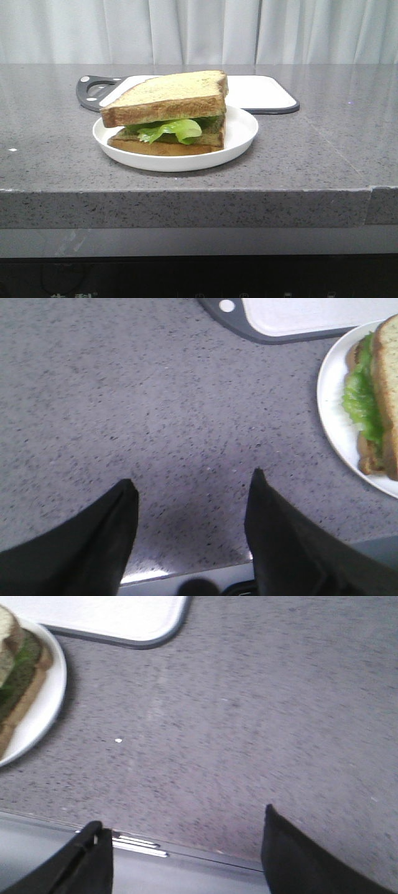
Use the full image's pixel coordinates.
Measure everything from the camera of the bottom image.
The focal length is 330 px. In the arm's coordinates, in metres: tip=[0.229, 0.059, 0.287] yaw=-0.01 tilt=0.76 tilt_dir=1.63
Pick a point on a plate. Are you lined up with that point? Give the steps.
Plate: at (48, 698)
Spot straight below the gripper: (201, 873)
Error right in the image ≈ -0.145 m
Error up in the image ≈ 0.166 m
Image right, in the arm's axes = (cos(yaw), sin(yaw)) = (cos(-0.01), sin(-0.01)) = (1.000, -0.010)
Image up, in the arm's axes = (-sin(yaw), cos(yaw)) = (0.010, 1.000)
Move = error right · image right + error up · image up = -0.145 · (1.000, -0.010) + 0.166 · (0.010, 1.000) = (-0.143, 0.167) m
Goal = tip + move = (0.229, 0.059) + (-0.143, 0.167) = (0.086, 0.226) m
Length of the move = √((-0.143)² + 0.167²) = 0.220 m
Lined up (within 0.02 m)? 0.220 ≥ 0.02, so no
